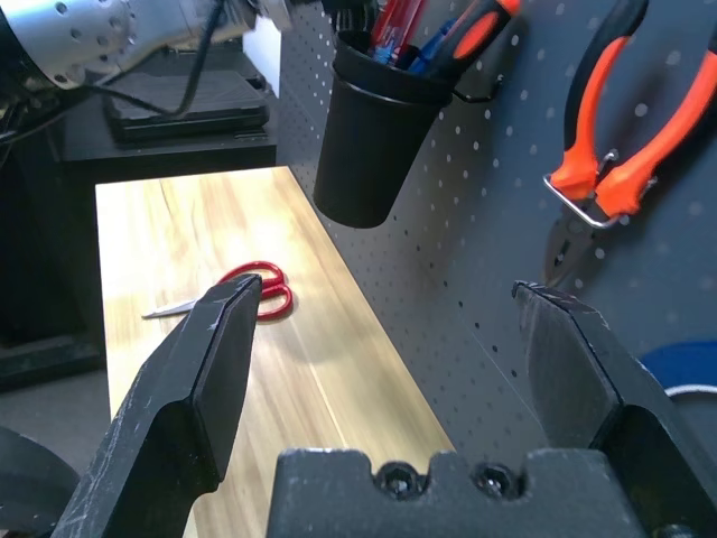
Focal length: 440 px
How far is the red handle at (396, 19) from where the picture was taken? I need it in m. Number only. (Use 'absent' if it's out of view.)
0.291
